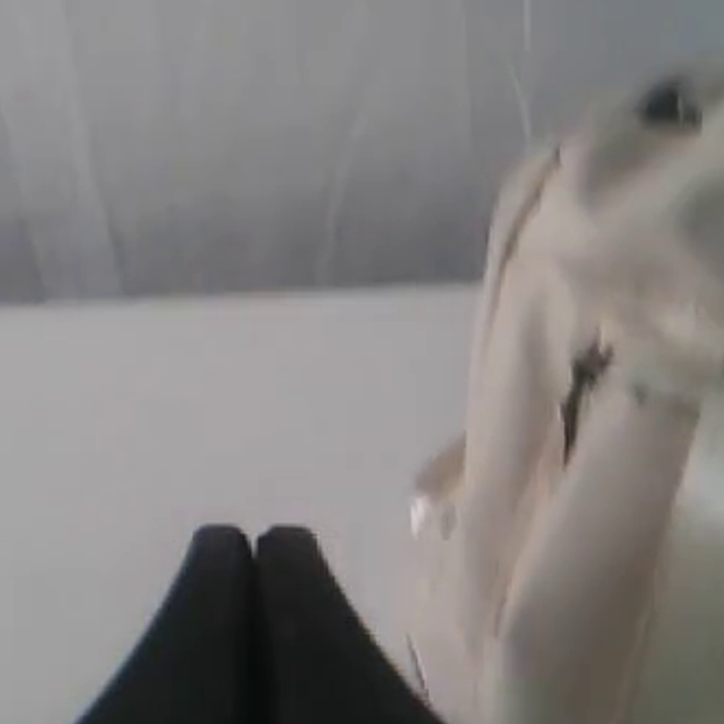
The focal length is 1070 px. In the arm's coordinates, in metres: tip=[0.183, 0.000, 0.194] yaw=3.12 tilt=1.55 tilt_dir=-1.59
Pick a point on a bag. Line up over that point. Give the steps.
Bag: pixel (679, 475)
Going straight down, the gripper lands: below the image
Offset right in the image ≈ 0.096 m
Offset up in the image ≈ 0.115 m
Image right, in the arm's axes = (cos(yaw), sin(yaw)) = (cos(3.12), sin(3.12)) = (-1.000, 0.022)
Image up, in the arm's axes = (-sin(yaw), cos(yaw)) = (-0.022, -1.000)
Move = offset right × image right + offset up × image up = 0.096 × (-1.000, 0.022) + 0.115 × (-0.022, -1.000) = (-0.099, -0.113) m
New position = tip + move = (0.183, 0.000) + (-0.099, -0.113) = (0.084, -0.113) m
Distance to move = √((-0.099)² + (-0.113)²) = 0.150 m
Lined up to begin with (within 0.02 m)? 0.150 ≥ 0.02, so no
